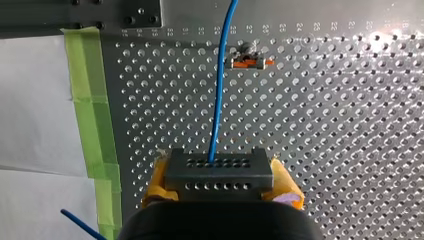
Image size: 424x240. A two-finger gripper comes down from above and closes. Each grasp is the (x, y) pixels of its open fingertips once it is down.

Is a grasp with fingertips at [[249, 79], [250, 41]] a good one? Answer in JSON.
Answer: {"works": true}

